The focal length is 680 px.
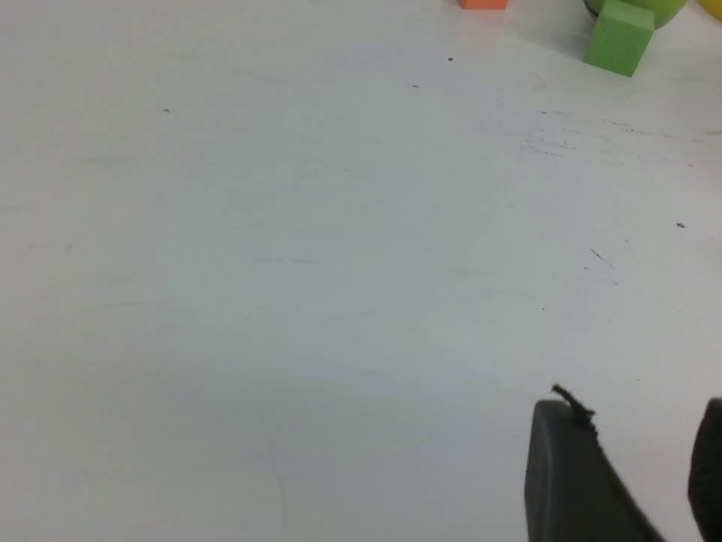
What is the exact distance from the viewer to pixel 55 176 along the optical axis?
29.4 centimetres

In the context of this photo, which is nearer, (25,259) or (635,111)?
(25,259)

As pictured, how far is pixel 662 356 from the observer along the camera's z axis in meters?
0.28

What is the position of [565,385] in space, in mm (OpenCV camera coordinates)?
(78, 44, 258)

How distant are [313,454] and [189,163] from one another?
0.16 metres

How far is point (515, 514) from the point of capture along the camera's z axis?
0.712ft

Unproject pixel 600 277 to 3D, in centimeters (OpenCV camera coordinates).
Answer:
(10.9, 0.3, 30.7)

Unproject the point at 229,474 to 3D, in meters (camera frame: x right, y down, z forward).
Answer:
(-0.041, 0.063, 0.211)

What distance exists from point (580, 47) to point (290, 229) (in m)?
0.30

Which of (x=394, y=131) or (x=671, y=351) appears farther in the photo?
(x=394, y=131)

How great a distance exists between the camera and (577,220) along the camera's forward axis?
1.097 ft

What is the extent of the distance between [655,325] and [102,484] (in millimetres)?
225

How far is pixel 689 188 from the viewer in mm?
373

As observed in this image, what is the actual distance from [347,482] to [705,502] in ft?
0.40

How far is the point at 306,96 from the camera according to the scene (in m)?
0.37

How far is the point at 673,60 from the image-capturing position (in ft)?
1.61

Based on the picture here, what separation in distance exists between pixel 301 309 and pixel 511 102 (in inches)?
8.54

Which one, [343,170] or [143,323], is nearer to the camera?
[143,323]

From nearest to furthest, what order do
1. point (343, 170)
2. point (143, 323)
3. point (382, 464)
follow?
point (382, 464)
point (143, 323)
point (343, 170)

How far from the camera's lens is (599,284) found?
0.30 meters

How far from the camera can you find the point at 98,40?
0.38 meters

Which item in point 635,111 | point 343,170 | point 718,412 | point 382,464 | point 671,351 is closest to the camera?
point 718,412

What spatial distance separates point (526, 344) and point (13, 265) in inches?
7.79
